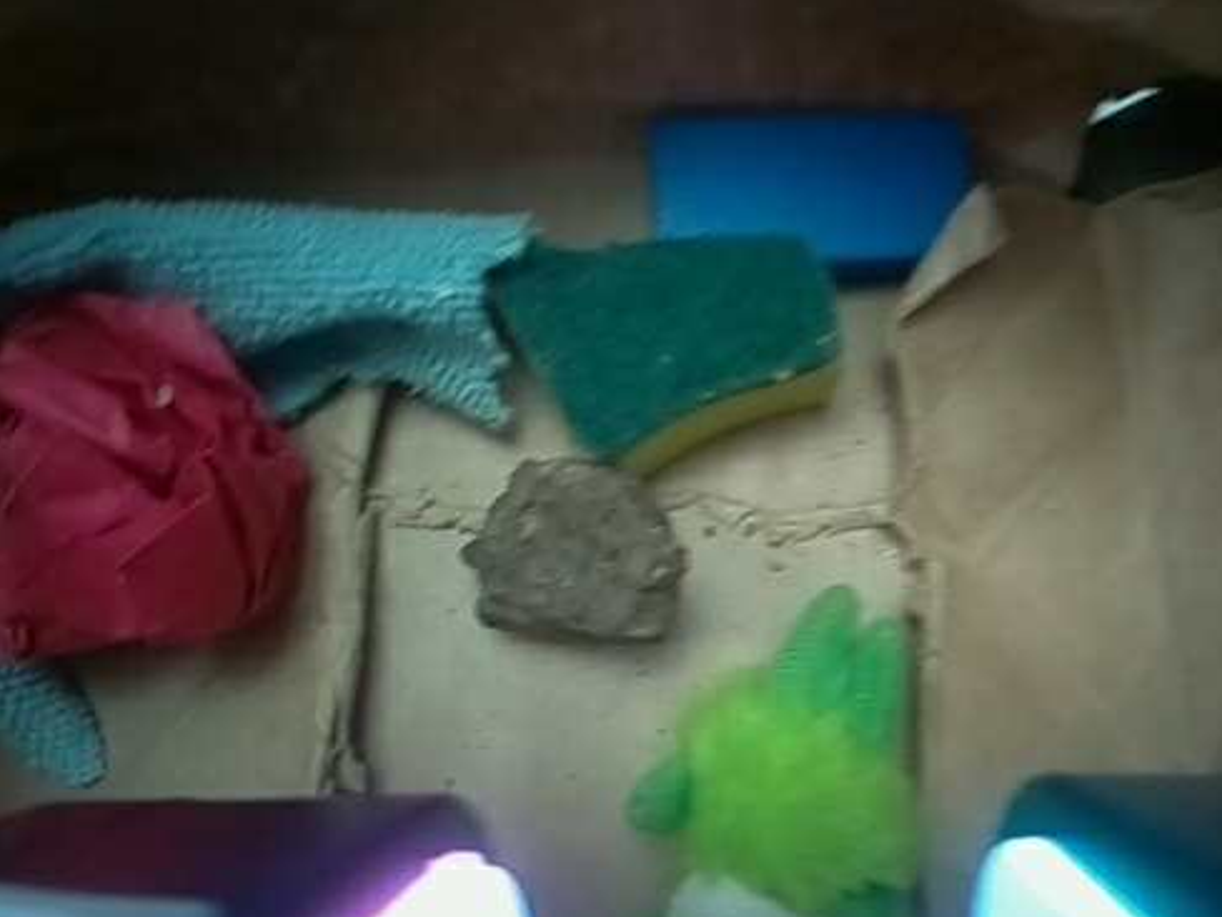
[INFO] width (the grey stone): 3.6 cm
